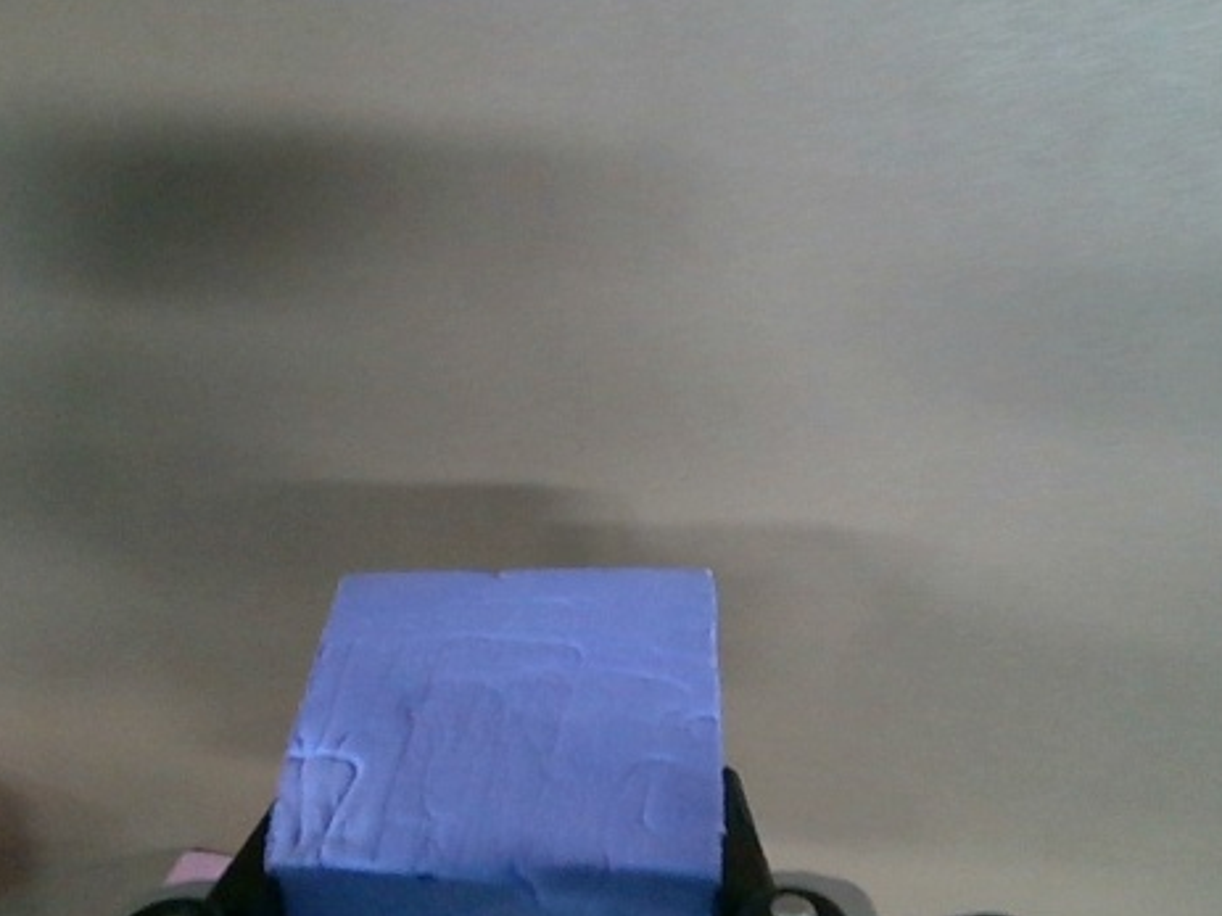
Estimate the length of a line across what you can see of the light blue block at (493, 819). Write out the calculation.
Real size ≈ 5.7 cm
Opposite edges: (273, 819), (721, 819)
Apparent size = 721 - 273 = 448 px
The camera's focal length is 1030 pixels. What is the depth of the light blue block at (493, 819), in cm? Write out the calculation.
Depth = focal length · real size / apparent size = 1030 · 5.7 / 448 = 13.1 cm
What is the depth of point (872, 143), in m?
0.192
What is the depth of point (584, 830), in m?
0.130
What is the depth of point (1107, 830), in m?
0.235
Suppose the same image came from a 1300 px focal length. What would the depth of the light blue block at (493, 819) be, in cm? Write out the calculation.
Depth = focal length · real size / apparent size = 1300 · 5.7 / 448 = 16.5 cm
